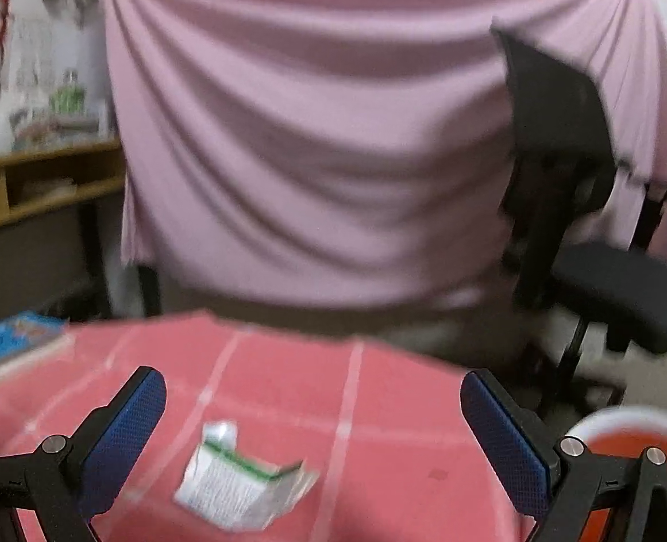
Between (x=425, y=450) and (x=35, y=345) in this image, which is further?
(x=35, y=345)

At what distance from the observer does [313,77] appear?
2.779 ft

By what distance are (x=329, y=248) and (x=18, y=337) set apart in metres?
0.79

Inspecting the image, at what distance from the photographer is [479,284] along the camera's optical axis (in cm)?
95.9

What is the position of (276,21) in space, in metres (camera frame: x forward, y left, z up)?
(0.777, 0.142, 0.678)

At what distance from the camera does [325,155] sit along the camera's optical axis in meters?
0.88

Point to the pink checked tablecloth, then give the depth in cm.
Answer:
[370,401], 24.6 cm

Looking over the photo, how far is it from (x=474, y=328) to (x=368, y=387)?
0.93 meters

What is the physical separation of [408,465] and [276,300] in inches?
33.68

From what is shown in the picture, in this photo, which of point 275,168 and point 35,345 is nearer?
point 35,345

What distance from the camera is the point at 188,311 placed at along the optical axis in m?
1.19

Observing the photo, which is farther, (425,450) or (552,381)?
(552,381)

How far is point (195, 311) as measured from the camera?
1181 millimetres

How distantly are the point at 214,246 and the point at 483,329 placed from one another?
0.88 meters

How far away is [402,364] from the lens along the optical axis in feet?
0.93

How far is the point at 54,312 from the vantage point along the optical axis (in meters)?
0.96

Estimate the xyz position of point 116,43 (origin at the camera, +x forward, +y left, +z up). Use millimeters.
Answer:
(786, 671, 725)

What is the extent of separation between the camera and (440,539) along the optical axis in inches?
5.51
